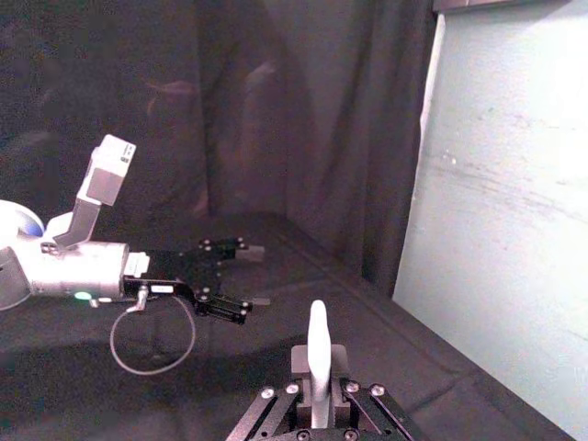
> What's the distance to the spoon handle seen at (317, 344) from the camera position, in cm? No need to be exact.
approximately 14 cm
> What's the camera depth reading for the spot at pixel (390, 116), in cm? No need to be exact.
approximately 83 cm
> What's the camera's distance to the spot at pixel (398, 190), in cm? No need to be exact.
approximately 88 cm
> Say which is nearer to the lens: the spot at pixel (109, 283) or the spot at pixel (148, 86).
the spot at pixel (109, 283)
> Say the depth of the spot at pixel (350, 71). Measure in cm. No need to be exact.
approximately 80 cm
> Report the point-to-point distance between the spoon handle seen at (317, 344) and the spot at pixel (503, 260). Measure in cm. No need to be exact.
approximately 71 cm
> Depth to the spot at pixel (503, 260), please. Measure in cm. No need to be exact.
approximately 72 cm
